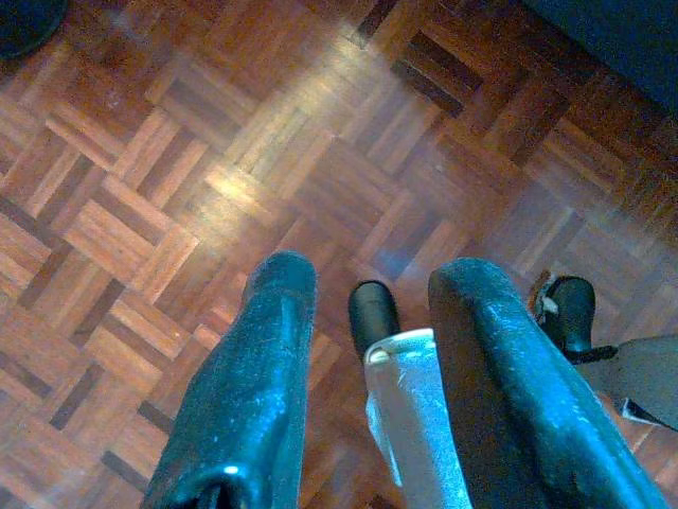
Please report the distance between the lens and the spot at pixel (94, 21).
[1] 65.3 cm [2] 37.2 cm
1

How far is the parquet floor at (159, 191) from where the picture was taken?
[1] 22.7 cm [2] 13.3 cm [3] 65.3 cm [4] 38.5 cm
3

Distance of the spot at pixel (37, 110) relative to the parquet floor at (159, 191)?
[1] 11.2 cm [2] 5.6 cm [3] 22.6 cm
3

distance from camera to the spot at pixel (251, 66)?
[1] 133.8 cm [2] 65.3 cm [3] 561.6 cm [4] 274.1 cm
2

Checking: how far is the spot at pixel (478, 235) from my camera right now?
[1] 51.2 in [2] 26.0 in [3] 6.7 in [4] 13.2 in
2

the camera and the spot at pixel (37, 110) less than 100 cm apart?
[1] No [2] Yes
2

